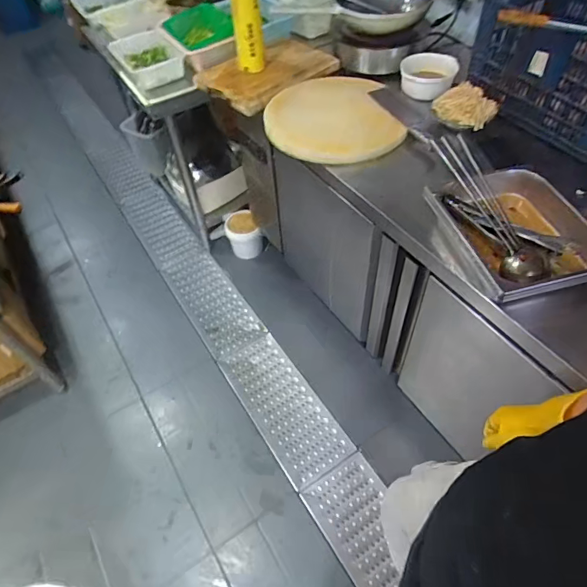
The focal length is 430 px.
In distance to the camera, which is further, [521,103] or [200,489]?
[200,489]

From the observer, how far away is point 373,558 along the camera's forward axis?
1226 millimetres

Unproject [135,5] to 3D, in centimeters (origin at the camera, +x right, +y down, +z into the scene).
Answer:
(-56.9, -103.4, 156.2)

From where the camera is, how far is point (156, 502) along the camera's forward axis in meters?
1.35

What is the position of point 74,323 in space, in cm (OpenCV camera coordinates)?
(-92.9, 12.8, 184.9)

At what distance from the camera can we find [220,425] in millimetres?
1497

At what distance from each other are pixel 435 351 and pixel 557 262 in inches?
15.31

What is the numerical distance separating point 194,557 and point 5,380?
82.8 centimetres

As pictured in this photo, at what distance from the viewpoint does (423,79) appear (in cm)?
121.8

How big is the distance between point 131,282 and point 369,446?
124.6cm

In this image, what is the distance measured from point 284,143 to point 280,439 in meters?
0.93

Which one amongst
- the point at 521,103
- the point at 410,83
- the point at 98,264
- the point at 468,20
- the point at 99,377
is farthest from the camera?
the point at 98,264

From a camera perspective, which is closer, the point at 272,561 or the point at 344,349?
the point at 272,561

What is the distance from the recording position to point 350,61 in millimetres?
1342

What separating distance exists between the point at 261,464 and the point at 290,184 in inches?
34.92

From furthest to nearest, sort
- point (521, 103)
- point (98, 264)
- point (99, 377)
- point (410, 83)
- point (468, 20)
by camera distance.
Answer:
1. point (98, 264)
2. point (99, 377)
3. point (468, 20)
4. point (410, 83)
5. point (521, 103)

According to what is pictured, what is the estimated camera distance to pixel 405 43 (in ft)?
4.13

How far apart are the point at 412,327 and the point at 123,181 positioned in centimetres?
183.4

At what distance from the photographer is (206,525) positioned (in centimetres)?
130.0

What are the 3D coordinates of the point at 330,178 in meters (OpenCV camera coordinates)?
(0.096, -0.299, 1.137)

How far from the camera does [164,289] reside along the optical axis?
6.189 ft

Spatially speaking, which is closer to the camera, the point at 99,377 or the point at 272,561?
the point at 272,561

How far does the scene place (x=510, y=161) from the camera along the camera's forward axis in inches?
41.99
